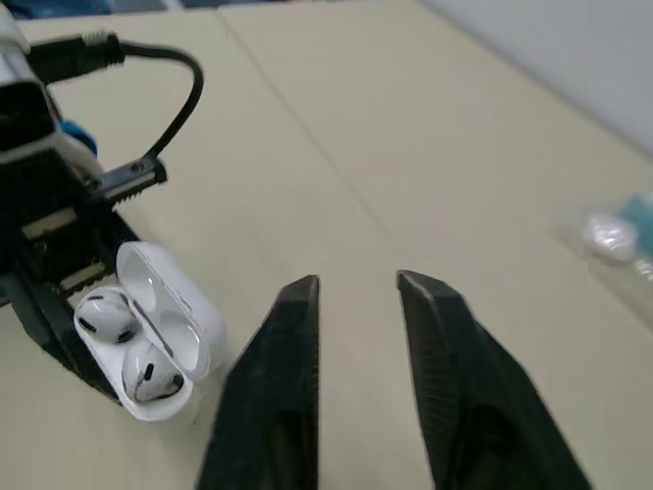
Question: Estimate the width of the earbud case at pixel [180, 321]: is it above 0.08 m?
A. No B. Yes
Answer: A. No

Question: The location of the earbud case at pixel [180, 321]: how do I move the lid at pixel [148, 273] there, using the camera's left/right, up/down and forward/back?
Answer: Right 0.013 m, then down 0.014 m, then back 0.009 m.

